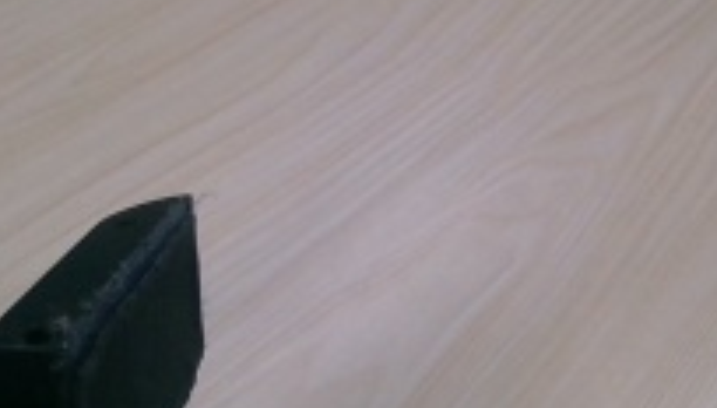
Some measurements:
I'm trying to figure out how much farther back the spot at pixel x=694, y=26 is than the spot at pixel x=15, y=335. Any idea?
13.0 inches
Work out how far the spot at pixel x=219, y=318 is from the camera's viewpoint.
10.8 inches
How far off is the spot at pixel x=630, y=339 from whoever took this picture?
11.2 inches
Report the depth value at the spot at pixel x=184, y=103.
13.1 inches
